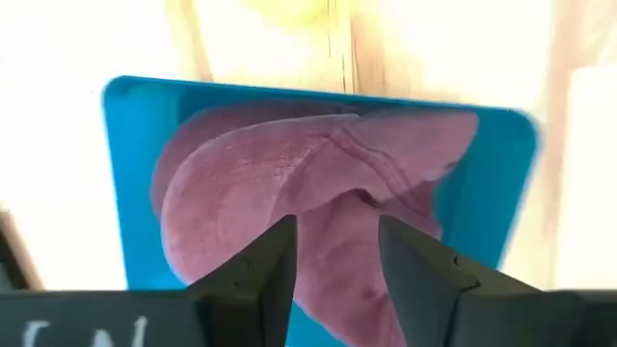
Query: Tell me the distance between the camera and the blue bin at pixel (136, 145). In centimetres, please. Number only.
Result: 22.7
Query: Straight-line distance, the blue bin at pixel (136, 145) to the maroon hat at pixel (318, 164)? In centimetres, please. Number only.
Result: 13.7
Query: Work out how far the spot at pixel (174, 221) is from the spot at pixel (347, 157). In centimetres, please. Number only.
Result: 12.5
Query: What's the distance from my viewpoint to the spot at pixel (87, 60)? In centimetres, please. Number only.
Result: 26.4
Query: What's the depth of the spot at pixel (571, 185) in this frame? In centimetres, please. Number only.
Result: 25.2
Query: Compare the depth of the maroon hat at pixel (318, 164) and the spot at pixel (303, 51); which is closer to the camera?
Result: maroon hat at pixel (318, 164)
